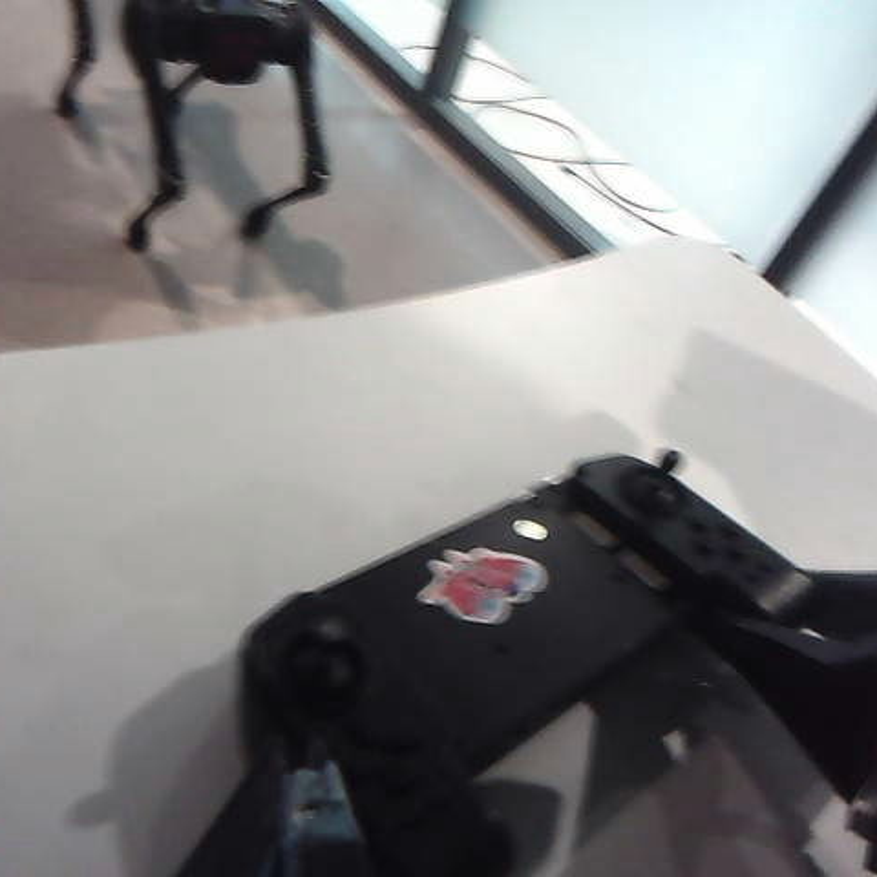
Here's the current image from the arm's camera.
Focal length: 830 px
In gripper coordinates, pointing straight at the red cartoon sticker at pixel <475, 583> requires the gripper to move down.
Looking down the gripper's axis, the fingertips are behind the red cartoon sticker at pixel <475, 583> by 19 cm.
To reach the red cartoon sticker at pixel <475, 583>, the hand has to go right.
